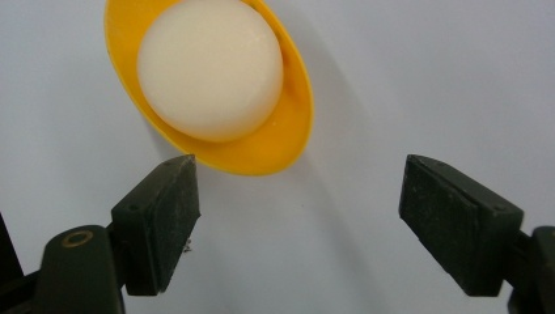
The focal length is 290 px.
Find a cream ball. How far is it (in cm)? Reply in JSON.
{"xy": [211, 63], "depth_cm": 12.3}
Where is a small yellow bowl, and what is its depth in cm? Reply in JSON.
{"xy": [262, 153], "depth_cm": 13.5}
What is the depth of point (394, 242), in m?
0.162
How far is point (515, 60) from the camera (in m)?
0.175
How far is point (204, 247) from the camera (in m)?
0.169
